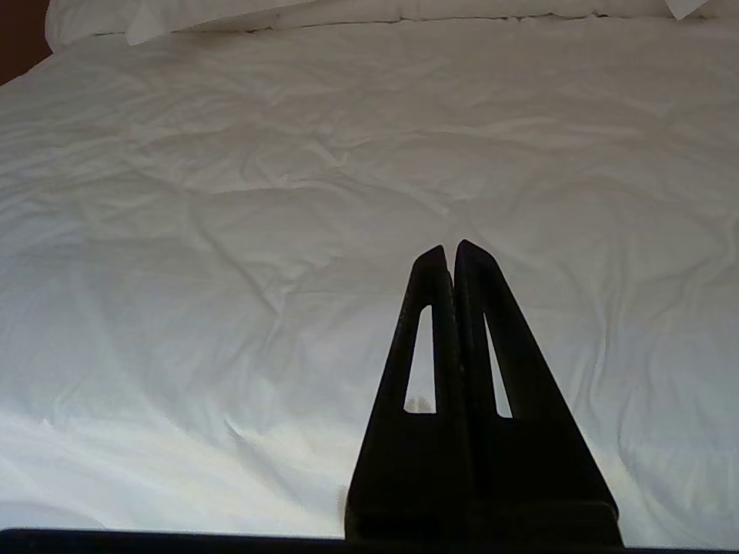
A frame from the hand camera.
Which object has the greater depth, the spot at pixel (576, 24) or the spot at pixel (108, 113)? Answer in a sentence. Of the two, the spot at pixel (576, 24) and the spot at pixel (108, 113), the farther is the spot at pixel (576, 24).
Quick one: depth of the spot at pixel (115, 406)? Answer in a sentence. In camera coordinates, the spot at pixel (115, 406) has a depth of 43.5 cm.
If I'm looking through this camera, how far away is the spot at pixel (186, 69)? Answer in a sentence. The range from the camera to the spot at pixel (186, 69) is 92.7 cm.
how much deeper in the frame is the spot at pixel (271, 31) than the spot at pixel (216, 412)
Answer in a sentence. The extra depth of the spot at pixel (271, 31) over the spot at pixel (216, 412) is 62.3 cm.
